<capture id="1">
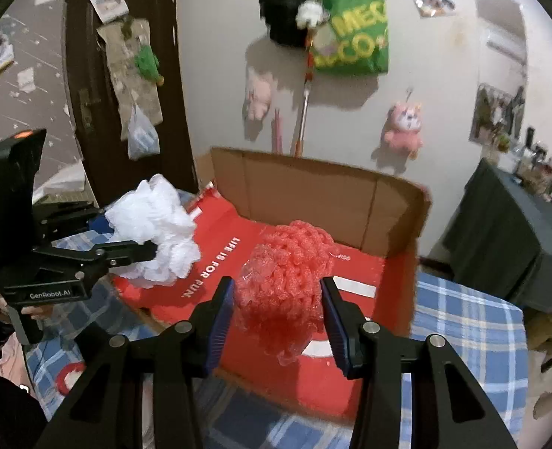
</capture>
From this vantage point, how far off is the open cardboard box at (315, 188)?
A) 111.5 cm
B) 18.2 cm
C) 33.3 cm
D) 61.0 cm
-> C) 33.3 cm
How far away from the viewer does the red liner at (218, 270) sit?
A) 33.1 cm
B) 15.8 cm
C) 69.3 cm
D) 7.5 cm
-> A) 33.1 cm
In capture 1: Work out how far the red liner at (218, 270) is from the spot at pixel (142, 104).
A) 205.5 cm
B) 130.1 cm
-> B) 130.1 cm
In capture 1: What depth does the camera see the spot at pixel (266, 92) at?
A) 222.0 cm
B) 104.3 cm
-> B) 104.3 cm
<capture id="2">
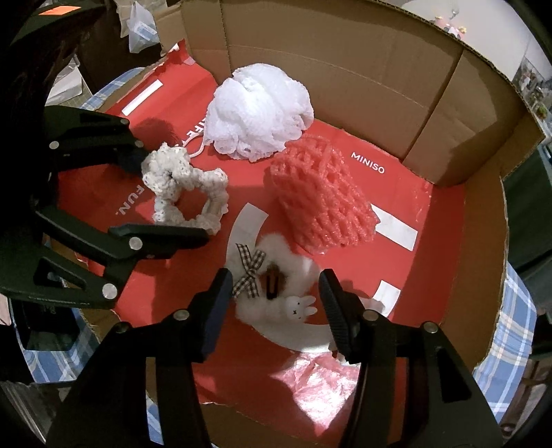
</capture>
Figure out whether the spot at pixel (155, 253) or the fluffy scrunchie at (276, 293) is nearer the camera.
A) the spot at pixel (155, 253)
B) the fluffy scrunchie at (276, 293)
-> A) the spot at pixel (155, 253)
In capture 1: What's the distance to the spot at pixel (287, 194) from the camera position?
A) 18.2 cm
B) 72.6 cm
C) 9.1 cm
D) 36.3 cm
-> D) 36.3 cm
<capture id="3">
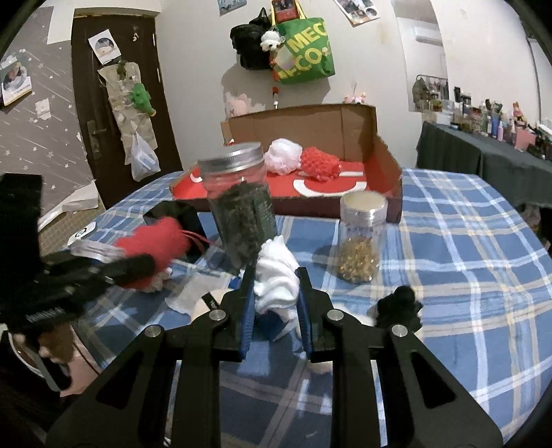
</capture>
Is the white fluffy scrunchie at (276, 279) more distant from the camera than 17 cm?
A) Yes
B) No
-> B) No
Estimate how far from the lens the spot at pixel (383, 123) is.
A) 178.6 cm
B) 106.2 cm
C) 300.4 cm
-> B) 106.2 cm
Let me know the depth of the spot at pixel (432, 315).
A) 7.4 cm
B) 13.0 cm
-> B) 13.0 cm
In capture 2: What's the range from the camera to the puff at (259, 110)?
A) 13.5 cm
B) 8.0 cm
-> A) 13.5 cm
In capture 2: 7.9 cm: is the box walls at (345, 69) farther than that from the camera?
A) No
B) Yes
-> B) Yes
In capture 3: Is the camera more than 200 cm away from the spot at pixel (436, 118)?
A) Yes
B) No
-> B) No
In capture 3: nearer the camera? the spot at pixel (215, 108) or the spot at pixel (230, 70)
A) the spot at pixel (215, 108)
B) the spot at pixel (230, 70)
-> B) the spot at pixel (230, 70)
